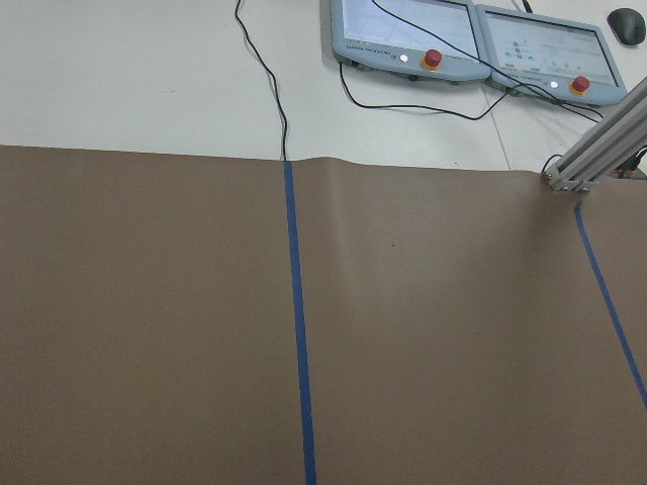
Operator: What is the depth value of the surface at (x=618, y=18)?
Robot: Around 1073 mm.
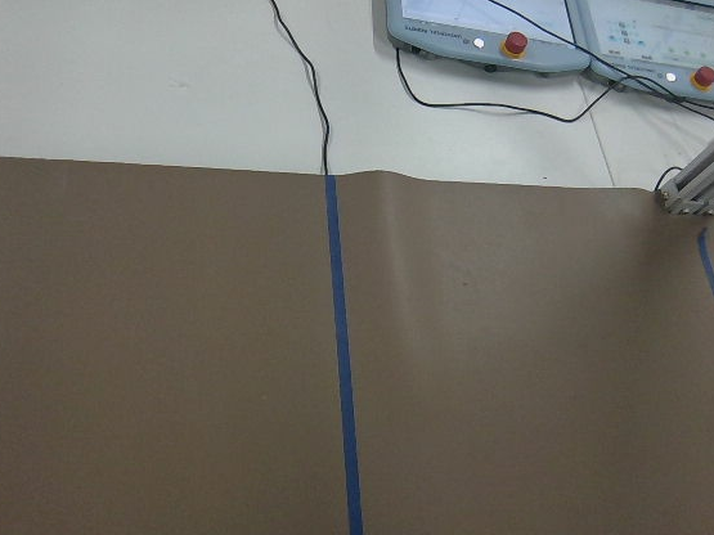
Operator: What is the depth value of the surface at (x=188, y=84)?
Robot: Around 729 mm.
